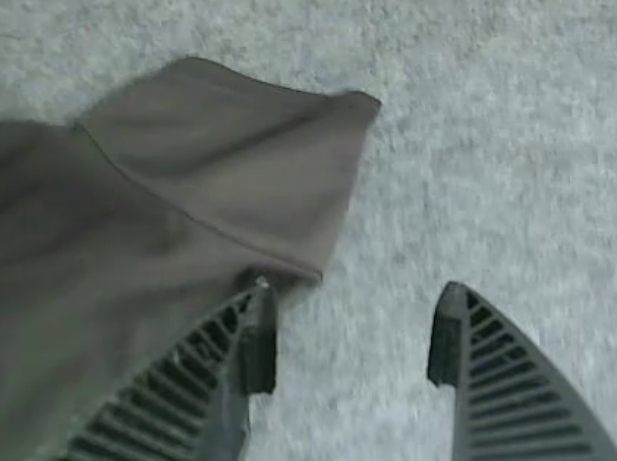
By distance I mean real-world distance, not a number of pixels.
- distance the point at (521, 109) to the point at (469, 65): 0.033 meters
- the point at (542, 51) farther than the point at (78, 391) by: 0.044 meters
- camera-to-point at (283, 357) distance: 0.290 meters
